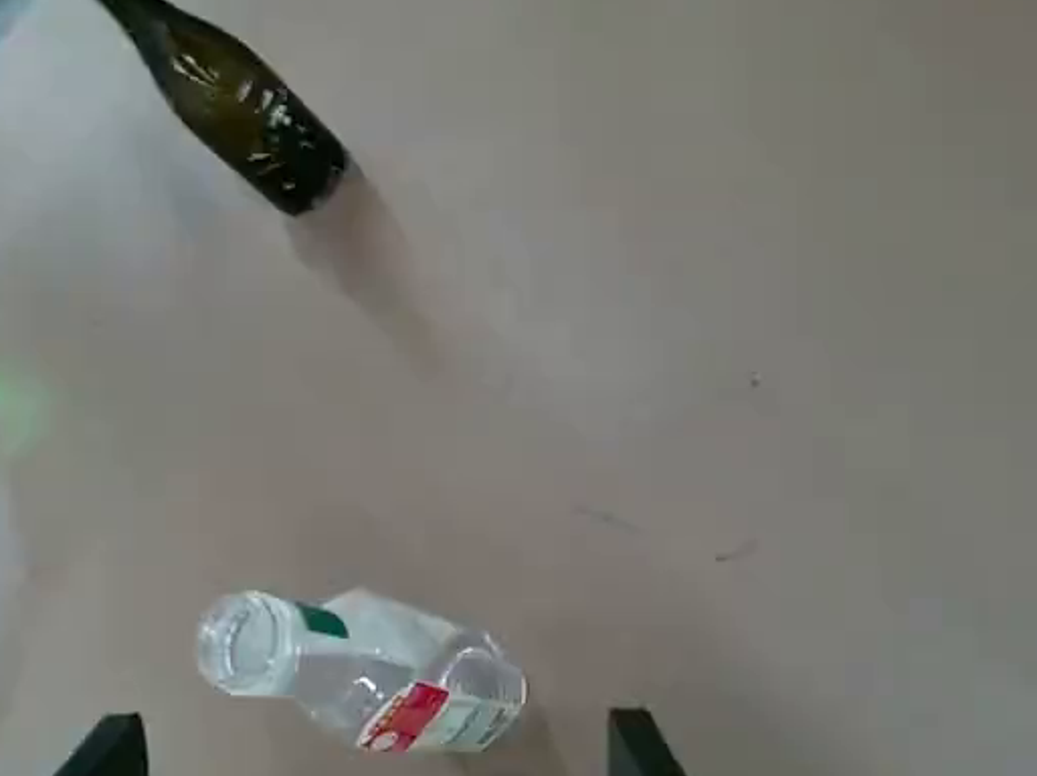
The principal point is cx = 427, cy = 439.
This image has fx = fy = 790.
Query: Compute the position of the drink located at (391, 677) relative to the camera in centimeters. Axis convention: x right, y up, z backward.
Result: (-1.5, -9.8, -32.3)
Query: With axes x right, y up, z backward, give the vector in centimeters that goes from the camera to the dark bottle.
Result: (-17.0, 28.6, -62.4)
